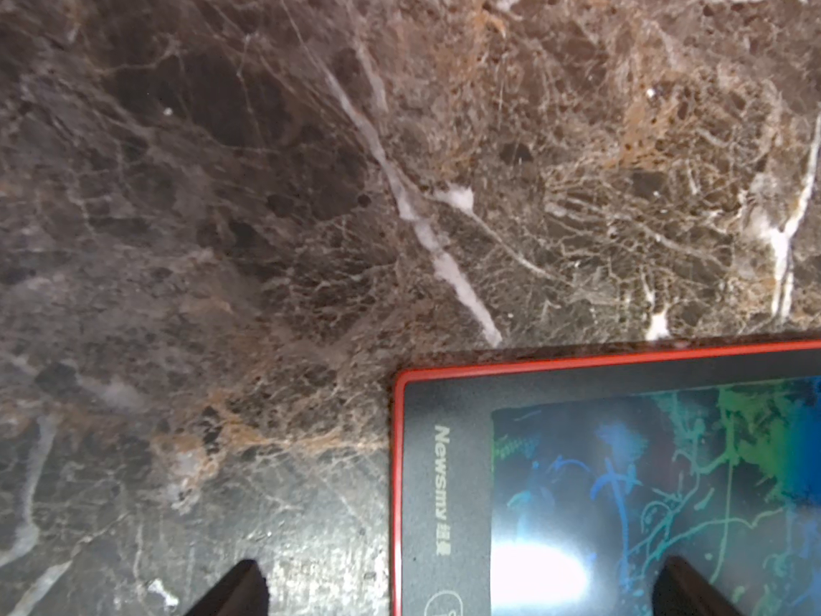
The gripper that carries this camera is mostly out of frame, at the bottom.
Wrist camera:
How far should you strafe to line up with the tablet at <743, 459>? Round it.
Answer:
Right by 4 inches
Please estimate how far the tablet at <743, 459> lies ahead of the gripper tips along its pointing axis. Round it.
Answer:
3 inches
